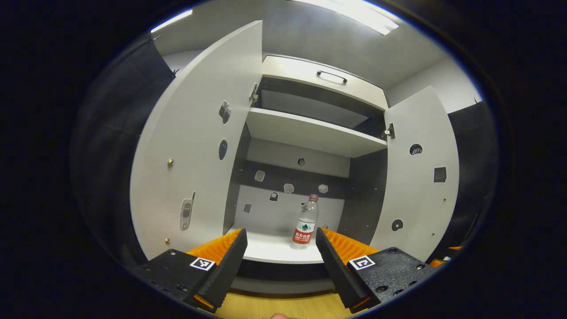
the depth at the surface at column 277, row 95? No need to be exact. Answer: 50 cm.
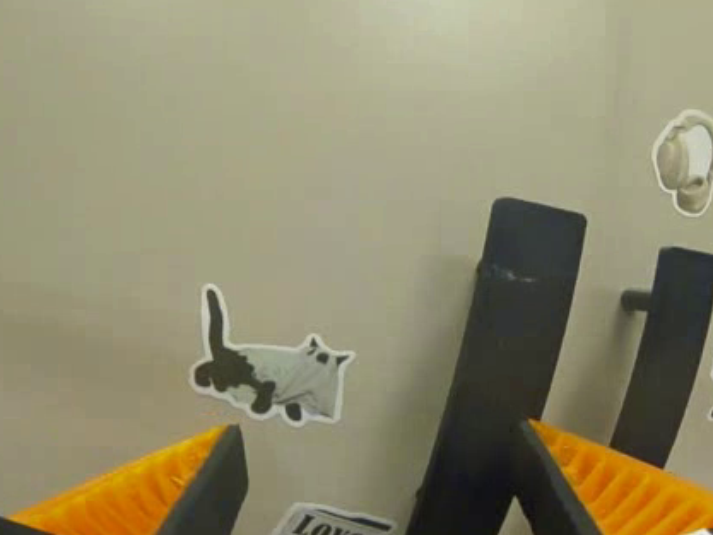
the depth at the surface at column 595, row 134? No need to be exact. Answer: 20 cm.
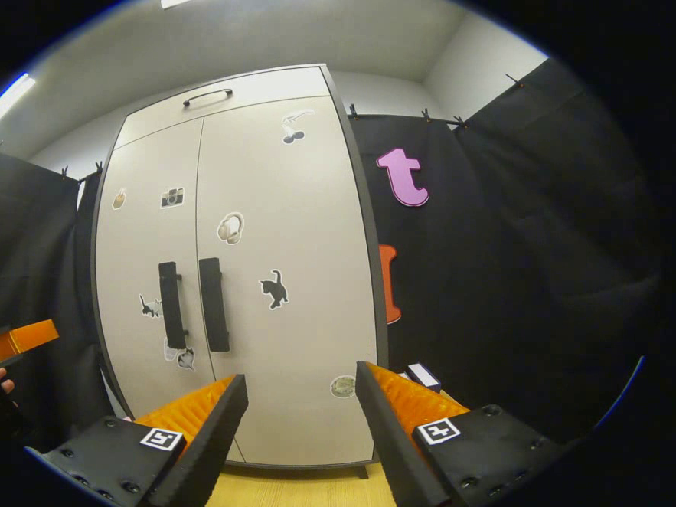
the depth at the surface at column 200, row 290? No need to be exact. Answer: 30 cm.
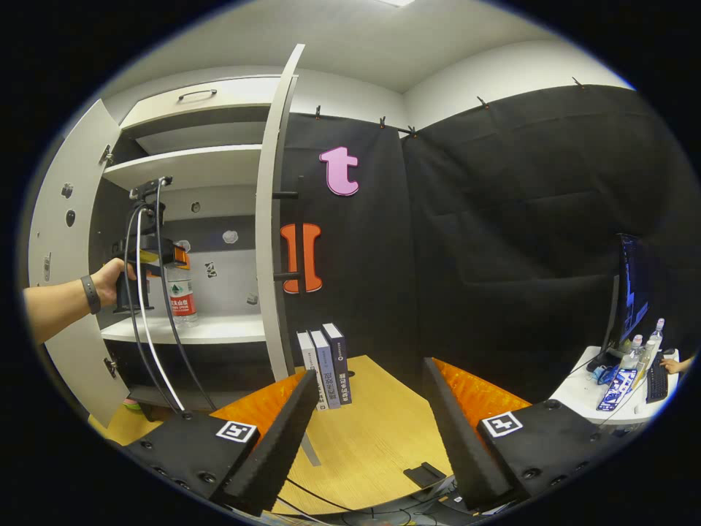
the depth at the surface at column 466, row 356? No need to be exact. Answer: 90 cm.
